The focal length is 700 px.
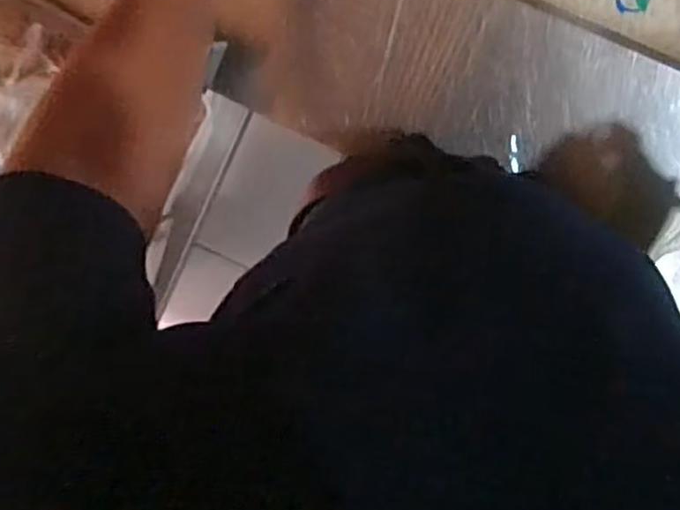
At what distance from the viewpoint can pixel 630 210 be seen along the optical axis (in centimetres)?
69.5

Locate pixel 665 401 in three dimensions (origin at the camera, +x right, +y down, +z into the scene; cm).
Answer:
(23.7, 10.6, 48.8)

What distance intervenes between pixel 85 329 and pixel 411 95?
403 millimetres

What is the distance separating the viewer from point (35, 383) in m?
0.430

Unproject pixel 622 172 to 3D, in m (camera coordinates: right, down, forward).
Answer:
(0.299, -0.085, 0.688)

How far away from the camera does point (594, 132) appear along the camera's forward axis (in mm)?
682

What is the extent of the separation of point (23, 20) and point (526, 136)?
1.538ft

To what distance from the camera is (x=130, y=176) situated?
1.565 feet

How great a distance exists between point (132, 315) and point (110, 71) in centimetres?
15.6

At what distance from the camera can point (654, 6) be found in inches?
22.13

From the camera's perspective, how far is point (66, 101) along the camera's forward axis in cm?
46.8

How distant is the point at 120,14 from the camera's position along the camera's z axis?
48.8 centimetres

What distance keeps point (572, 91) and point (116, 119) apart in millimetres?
433

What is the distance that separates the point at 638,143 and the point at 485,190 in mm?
244

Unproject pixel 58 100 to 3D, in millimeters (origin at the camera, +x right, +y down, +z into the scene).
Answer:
(-167, -100, 467)

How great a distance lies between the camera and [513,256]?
1.777 ft

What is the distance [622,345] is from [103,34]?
16.69 inches

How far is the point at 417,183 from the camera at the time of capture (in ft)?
1.773
